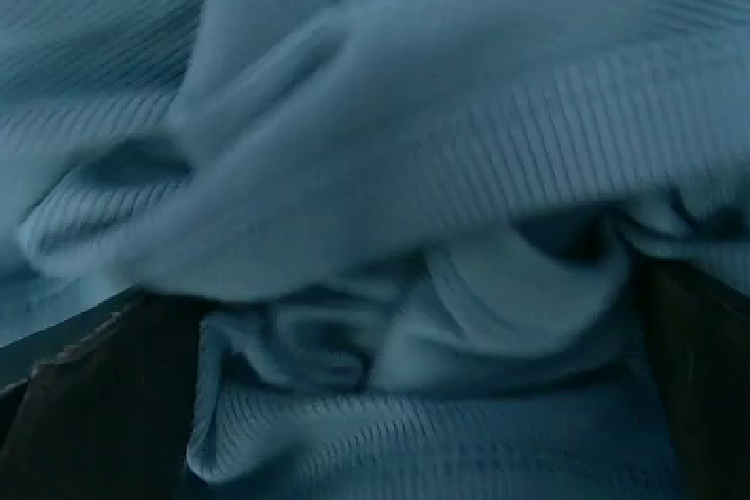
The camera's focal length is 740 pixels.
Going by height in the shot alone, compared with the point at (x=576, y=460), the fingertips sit higher.
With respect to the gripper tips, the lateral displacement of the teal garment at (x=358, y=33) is 0.8 cm to the left.
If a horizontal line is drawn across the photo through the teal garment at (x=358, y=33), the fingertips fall below it.
